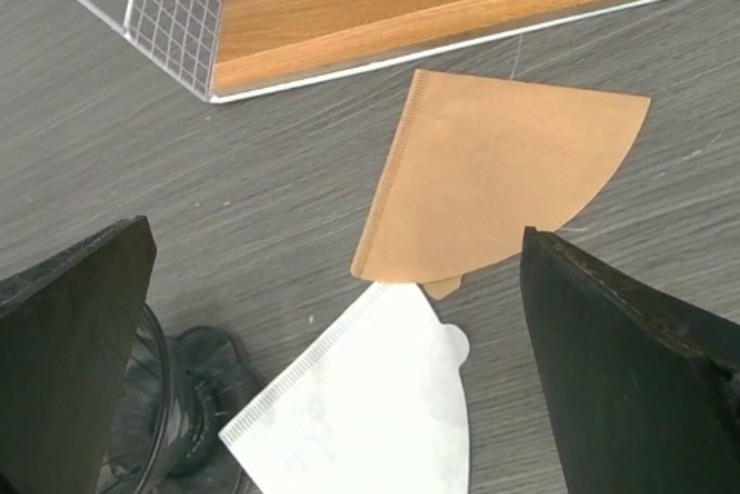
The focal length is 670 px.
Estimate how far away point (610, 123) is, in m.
0.297
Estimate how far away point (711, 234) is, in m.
0.262
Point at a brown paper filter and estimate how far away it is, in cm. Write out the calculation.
Location: (511, 148)
Edges: (391, 150), (577, 212)
Apparent size = √((577 - 391)² + (212 - 150)²) = 196 px
Physical size ≈ 9.7 cm
Depth = focal length · physical size / apparent size = 670 · 9.7 / 196 = 33.2 cm
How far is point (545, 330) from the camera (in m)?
0.133
